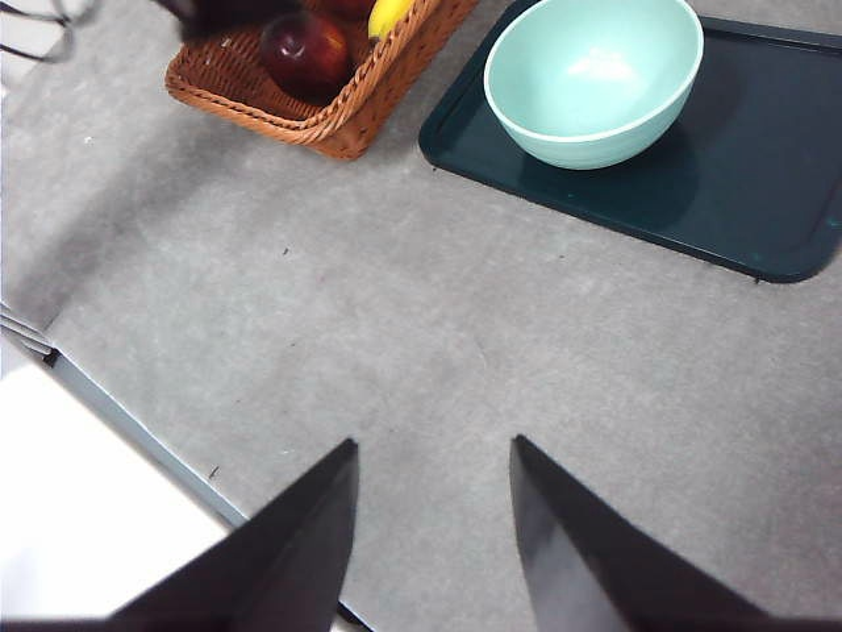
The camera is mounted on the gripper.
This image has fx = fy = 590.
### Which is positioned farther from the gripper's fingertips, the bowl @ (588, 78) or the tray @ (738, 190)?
The bowl.

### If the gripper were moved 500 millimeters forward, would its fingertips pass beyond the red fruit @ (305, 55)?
Yes.

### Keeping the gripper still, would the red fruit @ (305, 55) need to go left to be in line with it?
No.

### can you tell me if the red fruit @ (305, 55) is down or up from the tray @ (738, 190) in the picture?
Up.

